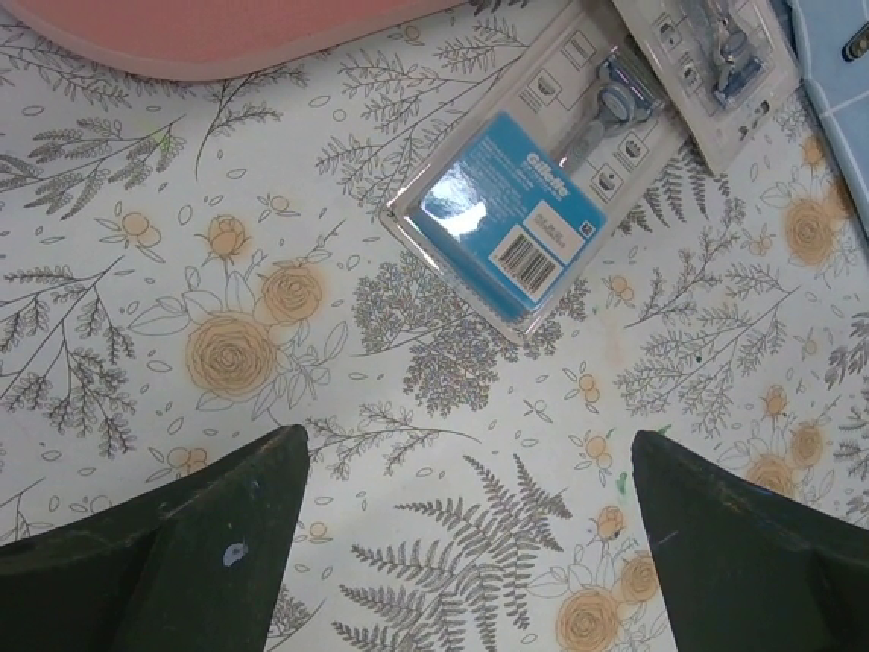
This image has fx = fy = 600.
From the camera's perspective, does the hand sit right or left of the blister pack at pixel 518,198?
left
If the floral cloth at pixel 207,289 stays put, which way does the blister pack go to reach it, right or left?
left
